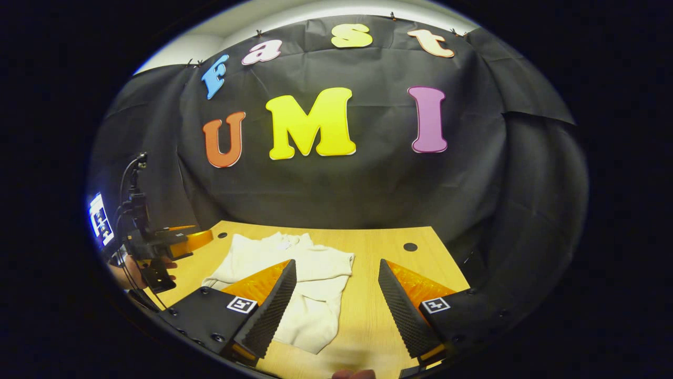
The estimated depth of the garment seen at (319,265) from the camera is 0.486 m.
The camera sees the table seen at (378,247) at a depth of 0.583 m.
The distance between the lens and the spot at pixel (369,129) is 0.584 m.
The distance between the camera and the spot at pixel (455,112) comes out to 0.495 m.
